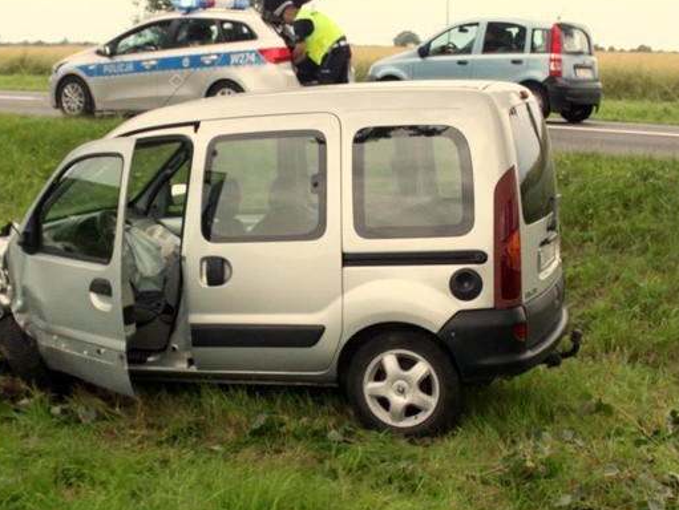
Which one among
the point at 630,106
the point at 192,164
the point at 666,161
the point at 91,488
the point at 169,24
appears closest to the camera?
the point at 91,488

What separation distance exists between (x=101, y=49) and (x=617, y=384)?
34.1ft

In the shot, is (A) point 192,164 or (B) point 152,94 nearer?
(A) point 192,164

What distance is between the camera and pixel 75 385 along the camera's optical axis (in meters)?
7.13

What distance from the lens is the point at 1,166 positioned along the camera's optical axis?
1399 cm

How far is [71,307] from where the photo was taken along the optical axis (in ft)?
21.6

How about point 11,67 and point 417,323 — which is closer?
point 417,323

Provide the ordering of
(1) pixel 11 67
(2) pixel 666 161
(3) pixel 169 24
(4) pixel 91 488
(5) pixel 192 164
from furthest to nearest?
(1) pixel 11 67 → (3) pixel 169 24 → (2) pixel 666 161 → (5) pixel 192 164 → (4) pixel 91 488

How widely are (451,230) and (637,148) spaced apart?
27.2ft

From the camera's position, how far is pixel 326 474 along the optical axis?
578cm

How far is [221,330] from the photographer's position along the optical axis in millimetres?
6452

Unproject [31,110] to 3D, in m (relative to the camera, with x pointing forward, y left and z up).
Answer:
(18.92, 4.80, 2.25)

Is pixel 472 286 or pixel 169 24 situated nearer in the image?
pixel 472 286

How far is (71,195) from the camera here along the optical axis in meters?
6.89

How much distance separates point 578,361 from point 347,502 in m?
3.07

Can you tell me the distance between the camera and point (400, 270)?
612cm

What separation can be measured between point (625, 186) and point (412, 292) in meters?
4.51

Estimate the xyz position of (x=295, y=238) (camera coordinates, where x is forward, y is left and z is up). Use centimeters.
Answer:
(628, 22, 8)

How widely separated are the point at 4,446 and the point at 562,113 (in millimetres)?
13433

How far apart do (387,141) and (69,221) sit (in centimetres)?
192

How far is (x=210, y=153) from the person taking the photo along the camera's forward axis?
21.4 ft

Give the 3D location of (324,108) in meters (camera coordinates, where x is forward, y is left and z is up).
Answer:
(6.35, 0.08, 0.76)

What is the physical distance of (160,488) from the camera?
5.28 m
